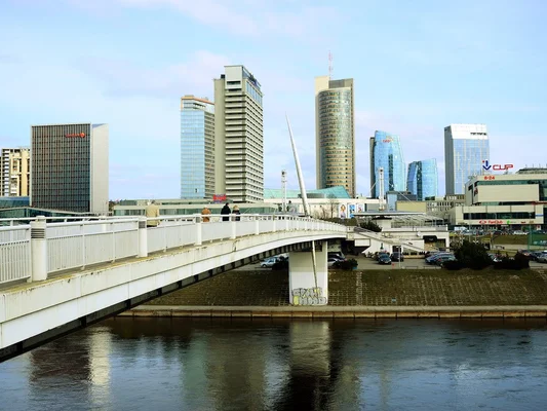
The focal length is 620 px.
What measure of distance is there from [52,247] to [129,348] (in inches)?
1347

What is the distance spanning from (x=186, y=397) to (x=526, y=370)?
778 inches

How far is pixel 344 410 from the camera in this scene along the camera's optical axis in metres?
31.0

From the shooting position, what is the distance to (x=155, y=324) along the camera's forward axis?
184ft

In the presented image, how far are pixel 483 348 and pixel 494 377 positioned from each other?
7.46m

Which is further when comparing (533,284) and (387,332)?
(533,284)

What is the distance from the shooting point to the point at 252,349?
43.5m

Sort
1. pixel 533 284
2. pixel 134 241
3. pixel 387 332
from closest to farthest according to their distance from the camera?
pixel 134 241 < pixel 387 332 < pixel 533 284

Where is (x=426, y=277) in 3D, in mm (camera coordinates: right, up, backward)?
(16022, -7586, -64575)

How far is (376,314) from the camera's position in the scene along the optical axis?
2246 inches

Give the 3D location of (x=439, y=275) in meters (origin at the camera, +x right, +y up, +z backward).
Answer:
(17.52, -7.41, -64.95)

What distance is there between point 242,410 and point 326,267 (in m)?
33.7

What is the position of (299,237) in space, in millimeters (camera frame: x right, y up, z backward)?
(1811, -2286, -43501)

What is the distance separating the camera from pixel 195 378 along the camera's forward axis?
36.3 m

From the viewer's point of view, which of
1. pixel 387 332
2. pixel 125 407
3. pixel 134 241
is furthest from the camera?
pixel 387 332

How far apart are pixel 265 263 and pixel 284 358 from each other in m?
36.1

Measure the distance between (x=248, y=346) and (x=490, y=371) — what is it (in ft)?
54.6

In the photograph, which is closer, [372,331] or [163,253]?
[163,253]

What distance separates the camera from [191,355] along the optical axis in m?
42.6

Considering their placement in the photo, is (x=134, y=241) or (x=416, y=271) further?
(x=416, y=271)

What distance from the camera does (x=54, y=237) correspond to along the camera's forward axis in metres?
12.6

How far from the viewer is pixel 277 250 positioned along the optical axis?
133ft

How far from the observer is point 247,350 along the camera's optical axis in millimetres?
43123
